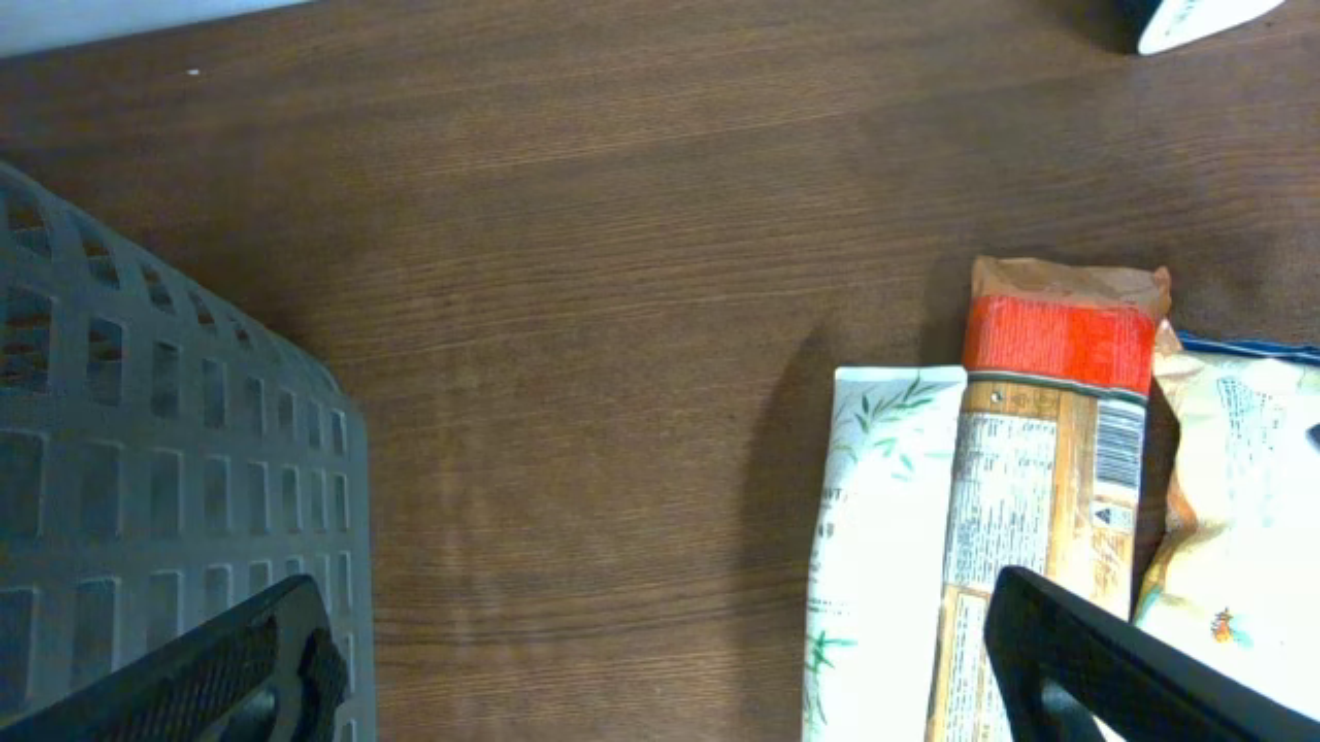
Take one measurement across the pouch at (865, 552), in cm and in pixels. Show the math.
True span ≈ 5.6 cm
Edges: (814, 546), (941, 561)
Span in pixels = √((941 − 814)² + (561 − 546)²) = 128 px
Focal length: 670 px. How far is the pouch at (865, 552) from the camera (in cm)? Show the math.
Depth = focal length × true span ÷ span in pixels = 670 × 5.6 ÷ 128 = 29.3 cm
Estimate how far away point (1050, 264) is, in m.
0.35
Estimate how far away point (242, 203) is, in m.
0.42
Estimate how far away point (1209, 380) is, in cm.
30.6
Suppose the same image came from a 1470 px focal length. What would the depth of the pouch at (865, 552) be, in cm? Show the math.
Depth = focal length × true span ÷ span in pixels = 1470 × 5.6 ÷ 128 = 64.3 cm
